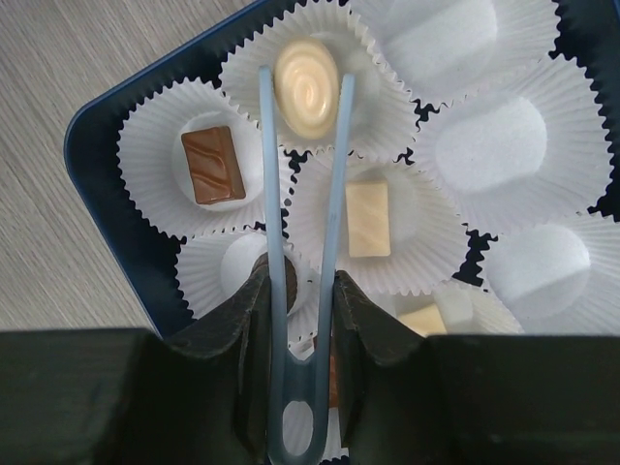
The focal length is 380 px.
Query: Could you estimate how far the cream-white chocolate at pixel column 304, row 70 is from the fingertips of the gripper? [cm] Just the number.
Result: 7.6
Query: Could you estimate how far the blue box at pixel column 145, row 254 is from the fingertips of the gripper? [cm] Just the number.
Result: 6.5
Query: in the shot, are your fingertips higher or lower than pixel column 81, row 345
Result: higher
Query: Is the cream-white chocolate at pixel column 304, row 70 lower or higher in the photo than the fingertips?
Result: higher
